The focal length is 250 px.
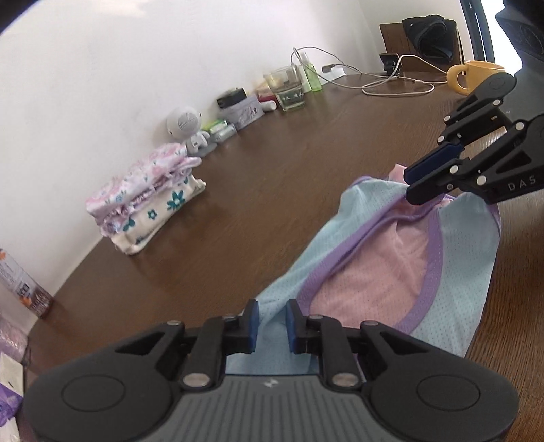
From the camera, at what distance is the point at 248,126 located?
1.931ft

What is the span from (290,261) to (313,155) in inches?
7.59

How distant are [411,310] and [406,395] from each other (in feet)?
0.344

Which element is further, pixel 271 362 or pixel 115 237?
pixel 115 237

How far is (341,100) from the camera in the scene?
491 millimetres

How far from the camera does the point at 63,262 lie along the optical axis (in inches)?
17.08

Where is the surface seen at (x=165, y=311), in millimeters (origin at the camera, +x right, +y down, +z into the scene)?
(-108, 67, 237)

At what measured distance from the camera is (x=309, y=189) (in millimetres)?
286

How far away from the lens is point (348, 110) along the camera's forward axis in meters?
0.428

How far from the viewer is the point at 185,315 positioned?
0.729 feet

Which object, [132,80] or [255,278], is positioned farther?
[132,80]

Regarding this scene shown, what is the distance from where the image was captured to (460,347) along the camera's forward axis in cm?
10.9

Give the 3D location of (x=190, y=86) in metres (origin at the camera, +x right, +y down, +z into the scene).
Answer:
(-0.209, -0.414, 0.537)

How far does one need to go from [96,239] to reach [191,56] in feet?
1.712

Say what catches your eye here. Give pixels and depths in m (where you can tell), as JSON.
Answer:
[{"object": "brown table", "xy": [272, 170], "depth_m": 0.354}, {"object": "yellow mug", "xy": [470, 76]}, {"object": "light-blue mesh garment", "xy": [374, 278]}]

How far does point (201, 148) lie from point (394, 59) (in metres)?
0.621

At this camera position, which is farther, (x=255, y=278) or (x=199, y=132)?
(x=199, y=132)

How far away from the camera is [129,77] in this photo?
1.384ft
